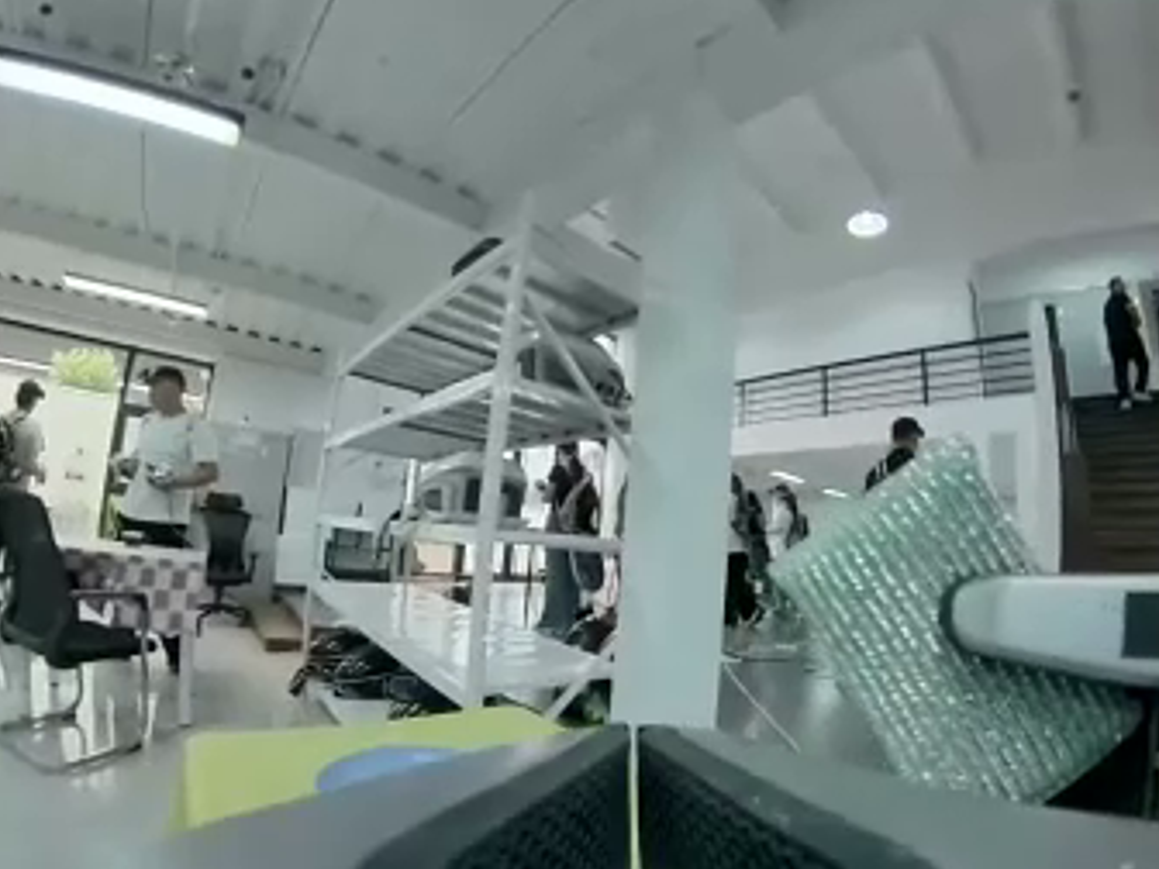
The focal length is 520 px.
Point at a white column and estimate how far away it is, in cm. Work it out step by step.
Pixel: (681, 467)
Edge pixels: (633, 413), (733, 419)
Apparent size = √((733 - 633)² + (419 - 413)²) = 100 px
Physical size ≈ 31.7 cm
Distance from the camera = focal length · physical size / apparent size = 520 · 31.7 / 100 = 164.8 cm
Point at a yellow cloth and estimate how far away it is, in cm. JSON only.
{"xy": [284, 770], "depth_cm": 60.7}
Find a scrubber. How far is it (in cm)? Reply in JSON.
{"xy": [895, 618], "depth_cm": 15.7}
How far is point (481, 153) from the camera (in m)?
2.459
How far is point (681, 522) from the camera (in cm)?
154.1
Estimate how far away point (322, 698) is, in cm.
221.6
